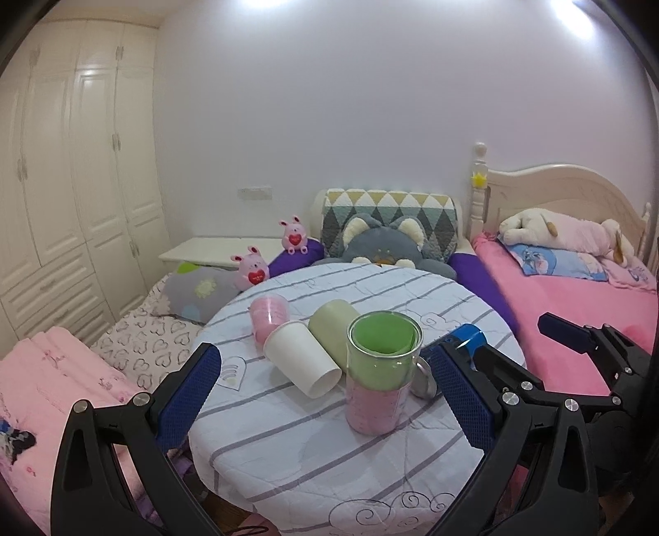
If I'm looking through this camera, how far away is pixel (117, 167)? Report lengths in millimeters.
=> 1259 millimeters
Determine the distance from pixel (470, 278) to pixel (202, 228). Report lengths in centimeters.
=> 177.1 centimeters
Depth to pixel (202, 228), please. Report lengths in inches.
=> 69.1 inches
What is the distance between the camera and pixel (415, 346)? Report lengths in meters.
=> 0.201 meters
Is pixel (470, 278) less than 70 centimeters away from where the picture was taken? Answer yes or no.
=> No
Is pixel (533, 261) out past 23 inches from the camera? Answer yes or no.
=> Yes
